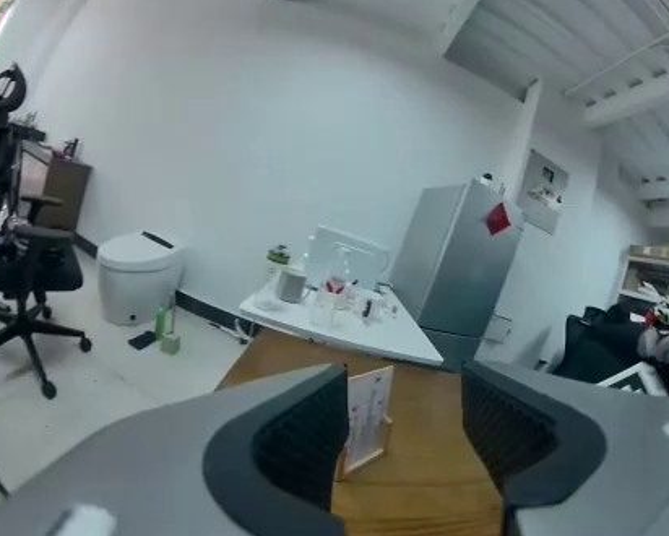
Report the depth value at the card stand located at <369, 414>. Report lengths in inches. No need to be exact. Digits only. 12
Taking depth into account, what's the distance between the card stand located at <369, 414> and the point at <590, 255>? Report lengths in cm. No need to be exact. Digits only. 291
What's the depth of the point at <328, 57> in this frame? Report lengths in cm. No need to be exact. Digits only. 160
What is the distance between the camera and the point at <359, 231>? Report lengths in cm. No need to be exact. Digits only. 177
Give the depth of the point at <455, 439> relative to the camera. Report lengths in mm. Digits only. 384
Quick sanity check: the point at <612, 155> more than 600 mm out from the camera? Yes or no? Yes
